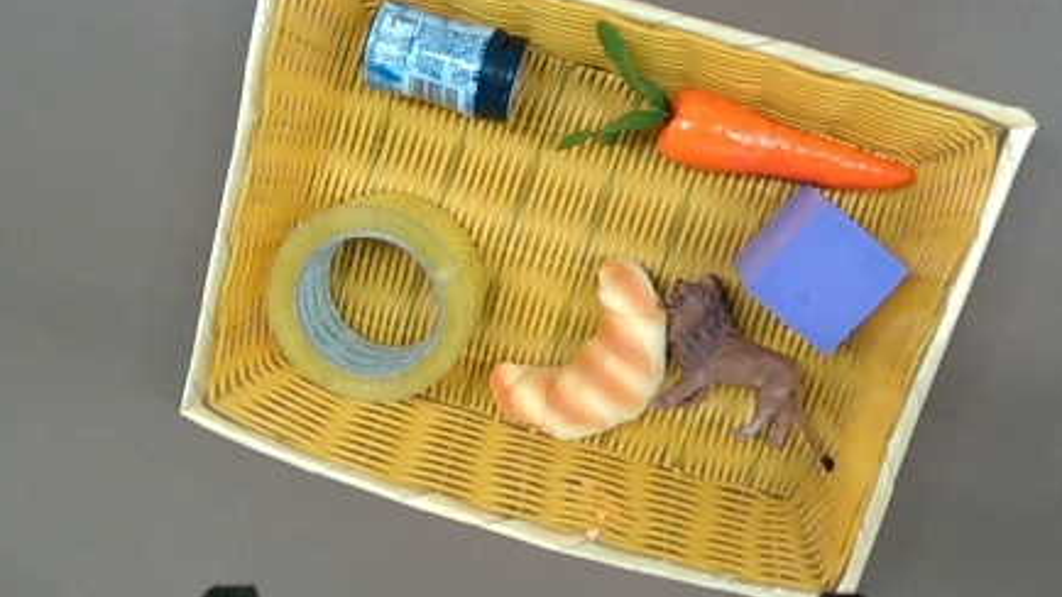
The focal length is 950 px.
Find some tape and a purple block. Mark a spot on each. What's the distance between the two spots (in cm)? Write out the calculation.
Tape: pixel (351, 365), depth: about 52.8 cm
Purple block: pixel (818, 272), depth: about 48.5 cm
Difference across the image: about 25.6 cm
Depth difference = 52.8 - 48.5 = 4.3 cm
Total distance = sqrt(difference across the image^2 + depth difference^2) = sqrt(25.6^2 + 4.3^2) = 26.0 cm
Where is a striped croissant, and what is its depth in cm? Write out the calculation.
Location: (581, 400)
Edges: (532, 425), (657, 304)
Span in the image = sqrt((657 - 532)^2 + (425 - 304)^2) = 174 px
True span: about 10.0 cm
Distance = focal length * true span / span in the image = 950 * 10.0 / 174 = 54.6 cm
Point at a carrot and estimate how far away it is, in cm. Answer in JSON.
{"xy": [715, 133], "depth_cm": 50.1}
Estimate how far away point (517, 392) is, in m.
0.547
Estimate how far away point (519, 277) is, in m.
0.559
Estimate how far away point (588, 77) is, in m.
0.533
